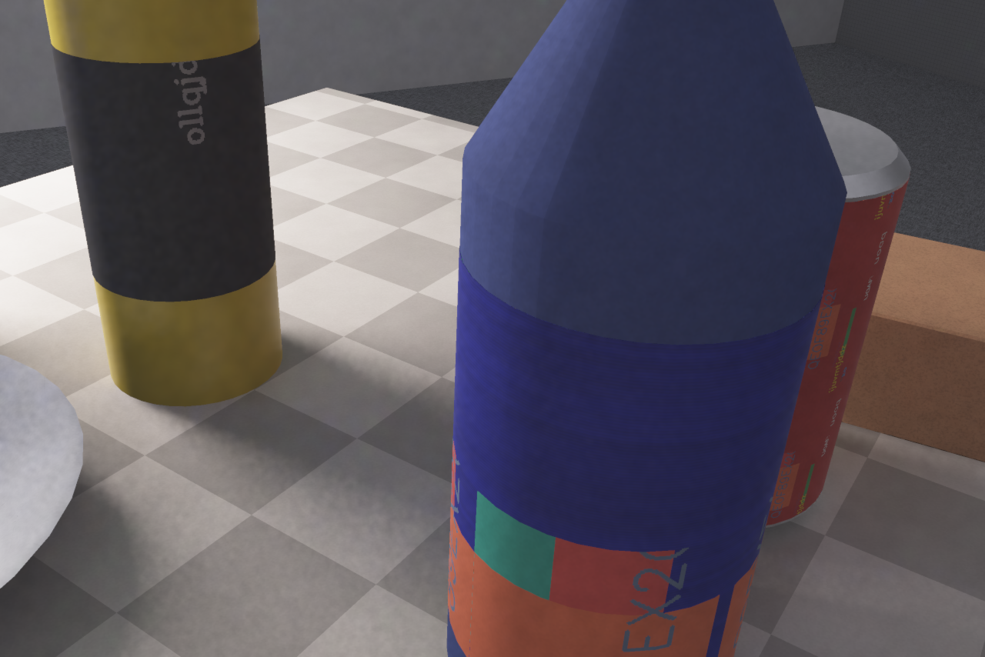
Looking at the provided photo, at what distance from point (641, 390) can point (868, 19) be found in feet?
13.806

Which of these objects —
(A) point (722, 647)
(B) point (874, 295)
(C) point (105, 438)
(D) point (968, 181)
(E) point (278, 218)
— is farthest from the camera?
(D) point (968, 181)

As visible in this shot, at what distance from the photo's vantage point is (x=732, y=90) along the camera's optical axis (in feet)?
0.492

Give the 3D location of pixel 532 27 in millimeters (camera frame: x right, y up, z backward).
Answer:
(136, 1032, -3298)

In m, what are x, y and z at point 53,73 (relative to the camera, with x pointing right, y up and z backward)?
(-1.197, 0.695, -2.624)

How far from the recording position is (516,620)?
198 millimetres

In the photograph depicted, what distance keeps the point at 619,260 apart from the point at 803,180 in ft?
0.110

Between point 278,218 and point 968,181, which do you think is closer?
point 278,218

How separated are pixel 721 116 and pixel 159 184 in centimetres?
19.0

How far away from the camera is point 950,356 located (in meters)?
0.306

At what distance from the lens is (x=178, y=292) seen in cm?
30.2

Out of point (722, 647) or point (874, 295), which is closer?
point (722, 647)

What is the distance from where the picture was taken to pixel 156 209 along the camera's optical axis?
28.8 centimetres

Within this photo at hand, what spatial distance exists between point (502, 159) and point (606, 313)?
32 millimetres

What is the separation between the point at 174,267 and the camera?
0.298 metres

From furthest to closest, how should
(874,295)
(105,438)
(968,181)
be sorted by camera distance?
(968,181) > (105,438) > (874,295)

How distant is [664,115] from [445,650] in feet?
0.490

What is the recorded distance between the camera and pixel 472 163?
0.170 m

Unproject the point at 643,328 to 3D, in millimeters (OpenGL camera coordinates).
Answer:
(25, 0, -156)

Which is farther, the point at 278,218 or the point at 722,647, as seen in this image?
the point at 278,218

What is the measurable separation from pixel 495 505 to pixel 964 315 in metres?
0.201

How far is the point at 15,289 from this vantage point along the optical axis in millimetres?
388

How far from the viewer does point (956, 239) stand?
7.537 feet
